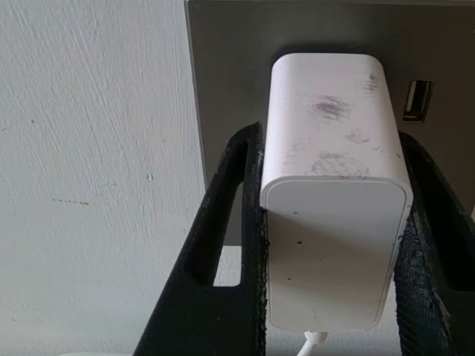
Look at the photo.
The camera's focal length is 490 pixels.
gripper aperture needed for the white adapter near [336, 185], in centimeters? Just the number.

2.9

